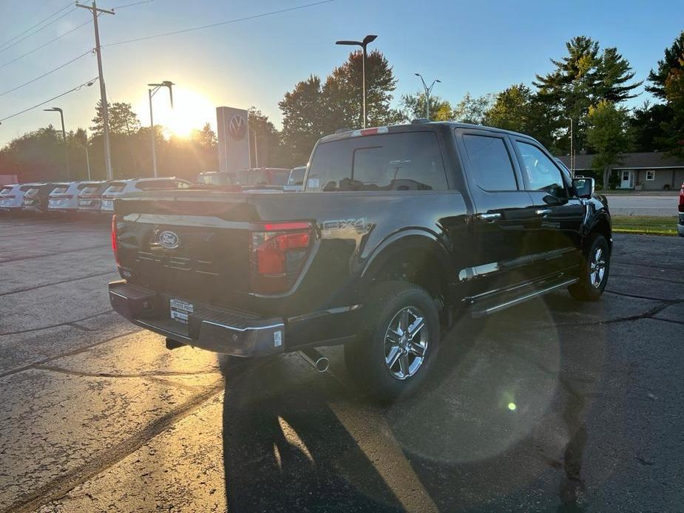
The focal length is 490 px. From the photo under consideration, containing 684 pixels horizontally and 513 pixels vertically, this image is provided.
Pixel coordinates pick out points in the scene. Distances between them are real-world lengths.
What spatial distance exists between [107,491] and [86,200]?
712 inches

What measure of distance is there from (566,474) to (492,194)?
235 centimetres

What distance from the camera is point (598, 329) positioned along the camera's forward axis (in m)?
4.97

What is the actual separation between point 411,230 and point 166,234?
5.54 feet

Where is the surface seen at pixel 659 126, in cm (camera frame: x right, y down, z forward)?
(3748, -1533, 5769)

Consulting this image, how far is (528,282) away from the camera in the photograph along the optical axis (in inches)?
189

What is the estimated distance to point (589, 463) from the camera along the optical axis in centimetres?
267

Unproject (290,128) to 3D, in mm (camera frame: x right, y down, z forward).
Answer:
(-7056, -17388, 66562)

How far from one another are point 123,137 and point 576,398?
279 ft

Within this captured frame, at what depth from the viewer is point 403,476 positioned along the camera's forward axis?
2.60 metres

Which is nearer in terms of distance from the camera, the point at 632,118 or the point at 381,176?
the point at 381,176

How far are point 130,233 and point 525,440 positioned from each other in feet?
10.1

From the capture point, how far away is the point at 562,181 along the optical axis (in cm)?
536

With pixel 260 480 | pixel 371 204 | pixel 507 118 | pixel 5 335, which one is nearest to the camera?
pixel 260 480

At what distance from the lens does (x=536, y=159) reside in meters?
5.07

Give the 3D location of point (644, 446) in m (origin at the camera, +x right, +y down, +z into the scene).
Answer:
(1.76, 1.10, 2.83)

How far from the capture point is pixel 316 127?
65062mm

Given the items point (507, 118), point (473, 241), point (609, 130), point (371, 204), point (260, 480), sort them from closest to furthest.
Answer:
1. point (260, 480)
2. point (371, 204)
3. point (473, 241)
4. point (609, 130)
5. point (507, 118)

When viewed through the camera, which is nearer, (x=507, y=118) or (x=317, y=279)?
(x=317, y=279)

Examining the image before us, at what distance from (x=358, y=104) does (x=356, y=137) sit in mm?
64881

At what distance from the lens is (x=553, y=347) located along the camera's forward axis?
4.47 meters

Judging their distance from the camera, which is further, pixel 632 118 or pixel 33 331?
pixel 632 118

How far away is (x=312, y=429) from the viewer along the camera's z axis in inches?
123
